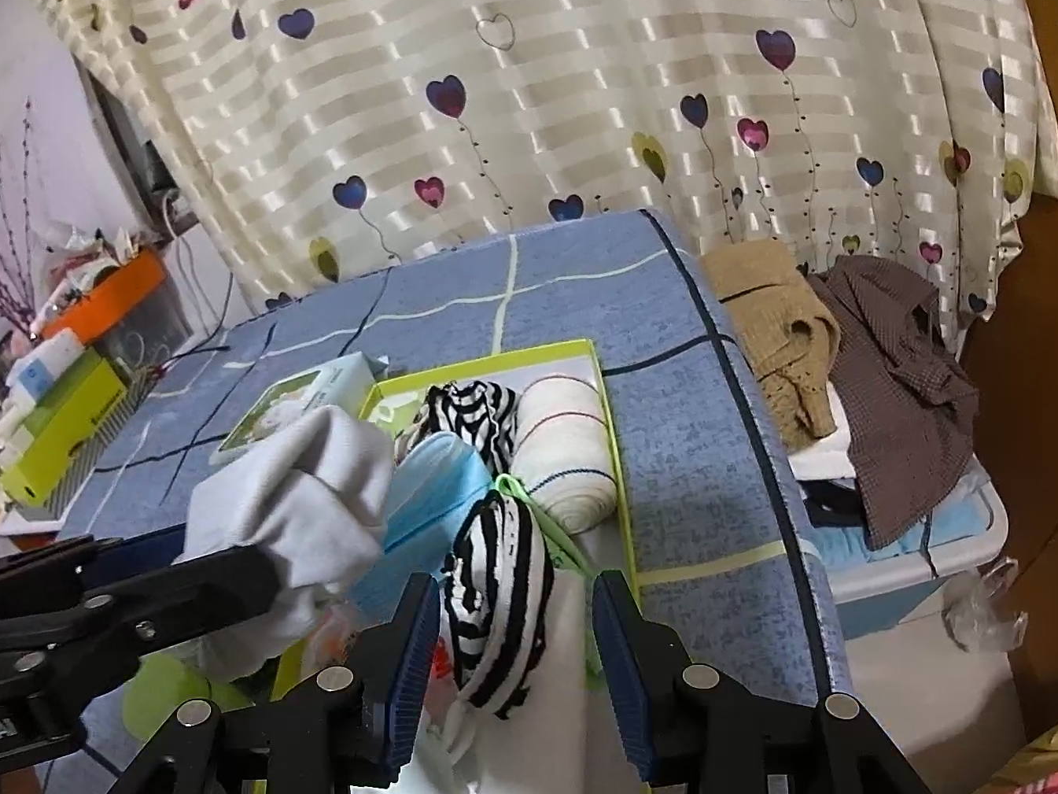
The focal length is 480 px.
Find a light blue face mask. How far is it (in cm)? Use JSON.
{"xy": [441, 477], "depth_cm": 18.5}
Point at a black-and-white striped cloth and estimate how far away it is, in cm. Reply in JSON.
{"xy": [498, 570], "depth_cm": 13.5}
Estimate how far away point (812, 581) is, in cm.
15.6
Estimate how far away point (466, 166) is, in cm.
51.0
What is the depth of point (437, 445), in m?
0.19
